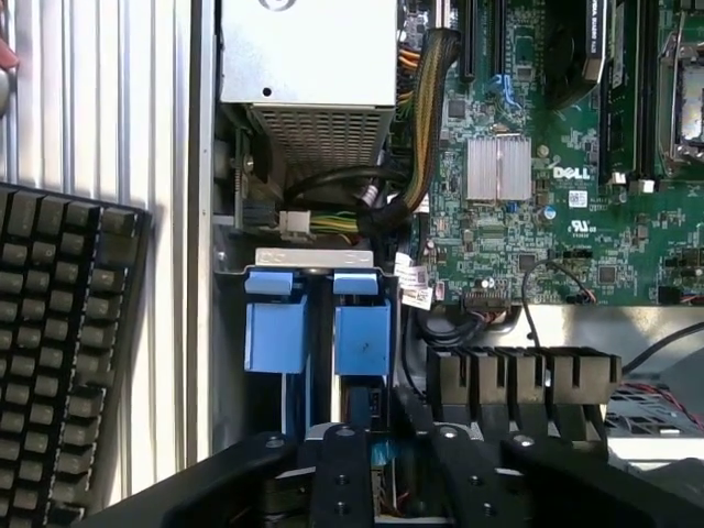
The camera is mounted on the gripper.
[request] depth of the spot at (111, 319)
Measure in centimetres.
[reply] 29
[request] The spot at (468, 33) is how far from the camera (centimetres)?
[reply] 29
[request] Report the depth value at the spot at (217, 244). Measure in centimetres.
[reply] 16
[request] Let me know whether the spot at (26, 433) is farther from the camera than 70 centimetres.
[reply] No
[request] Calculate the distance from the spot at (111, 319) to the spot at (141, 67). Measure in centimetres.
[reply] 19
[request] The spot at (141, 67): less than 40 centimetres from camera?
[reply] Yes
